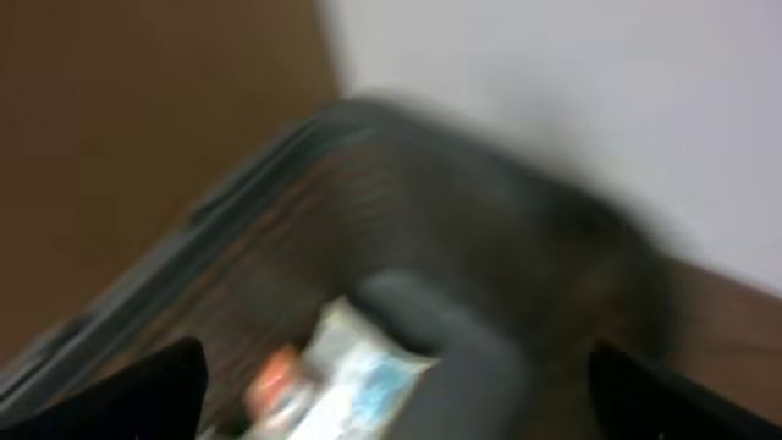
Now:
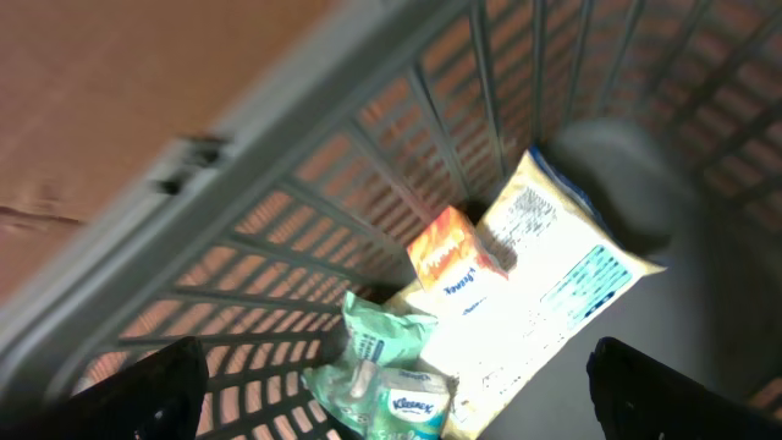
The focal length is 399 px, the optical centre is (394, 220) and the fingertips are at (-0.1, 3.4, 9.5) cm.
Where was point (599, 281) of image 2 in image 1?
[391, 382]
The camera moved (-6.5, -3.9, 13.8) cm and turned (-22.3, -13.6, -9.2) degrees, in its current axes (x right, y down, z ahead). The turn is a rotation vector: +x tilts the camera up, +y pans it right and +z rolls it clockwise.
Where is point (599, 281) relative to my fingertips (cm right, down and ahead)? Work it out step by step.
Match in image 1: (391, 382)
Lens distortion: small
With the camera's turn undone = (391, 382) rotated by (22.3, 13.6, 9.2) degrees = (472, 225)
Parallax in x = 472 - 599 = -127 px
Pixels from centre = 472 - 394 = 78 px
Depth = (focal length × move right - pixels from centre × move ahead) / parallax = (399 × (-6.5) - 78 × 13.8) / (-127) = (-2593.5 - 1076.4) / (-127) = -3669.9 / (-127) = 28.9 cm
Right of the camera ≈ 15.0 cm
Down from the camera ≈ 4.5 cm
Offset = (right, down, depth) - fingertips = (15.0, 4.5, 28.9) - (-0.1, 3.4, 9.5) = (15.1, 1.1, 19.4) cm
Between the fingers? no
